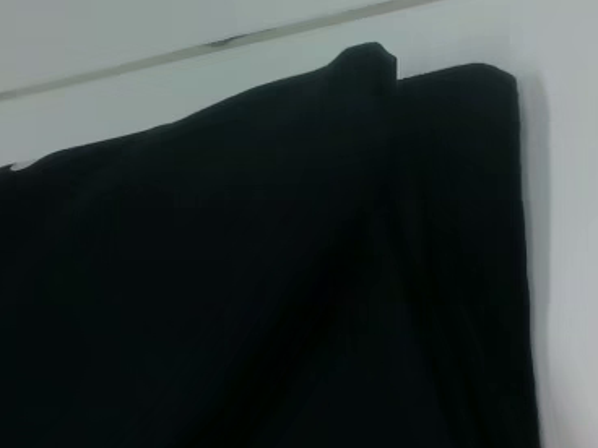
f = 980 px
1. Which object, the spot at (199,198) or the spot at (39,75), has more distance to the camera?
The spot at (39,75) lies farther out.
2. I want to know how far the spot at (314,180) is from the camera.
Approximately 30.1 cm.
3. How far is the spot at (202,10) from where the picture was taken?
38.8 cm.
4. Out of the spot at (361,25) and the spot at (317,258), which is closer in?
Going with the spot at (317,258).
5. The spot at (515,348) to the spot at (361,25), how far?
Just about 13.8 cm.
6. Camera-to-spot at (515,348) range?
Depth: 26.1 cm.
